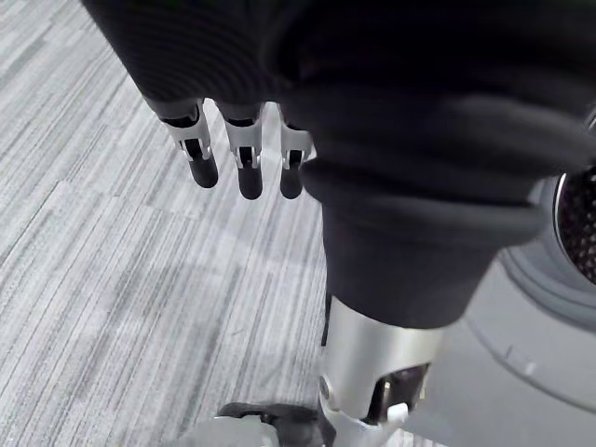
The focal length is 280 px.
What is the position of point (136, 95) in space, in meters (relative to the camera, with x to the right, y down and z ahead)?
(-0.430, -0.348, 0.720)

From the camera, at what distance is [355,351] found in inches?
3.00

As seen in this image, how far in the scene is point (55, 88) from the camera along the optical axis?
694mm

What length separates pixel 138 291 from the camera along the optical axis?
21.41 inches

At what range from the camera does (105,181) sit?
0.619 metres

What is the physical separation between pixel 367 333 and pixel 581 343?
284 millimetres

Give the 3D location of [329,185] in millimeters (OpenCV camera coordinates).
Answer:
(5, -10, 60)

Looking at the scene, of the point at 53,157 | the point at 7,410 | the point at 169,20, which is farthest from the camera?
the point at 53,157

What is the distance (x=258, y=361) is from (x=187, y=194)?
38.9 cm

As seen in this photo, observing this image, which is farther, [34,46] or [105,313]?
[34,46]

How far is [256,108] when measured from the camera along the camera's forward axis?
108 millimetres

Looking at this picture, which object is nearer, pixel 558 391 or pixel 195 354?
pixel 558 391

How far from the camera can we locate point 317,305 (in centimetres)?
58.2

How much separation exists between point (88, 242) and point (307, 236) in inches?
17.61

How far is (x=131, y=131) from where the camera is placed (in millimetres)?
677

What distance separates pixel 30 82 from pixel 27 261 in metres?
0.483

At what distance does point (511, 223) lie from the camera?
0.057 meters

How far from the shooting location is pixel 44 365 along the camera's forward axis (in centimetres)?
47.6

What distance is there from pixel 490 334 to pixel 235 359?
414mm

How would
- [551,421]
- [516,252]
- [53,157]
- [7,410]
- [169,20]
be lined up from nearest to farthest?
[169,20]
[551,421]
[516,252]
[7,410]
[53,157]

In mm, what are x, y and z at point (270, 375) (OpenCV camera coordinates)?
(-64, 266, 521)

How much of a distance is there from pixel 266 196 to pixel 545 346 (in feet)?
1.790

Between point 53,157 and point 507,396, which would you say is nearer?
point 507,396
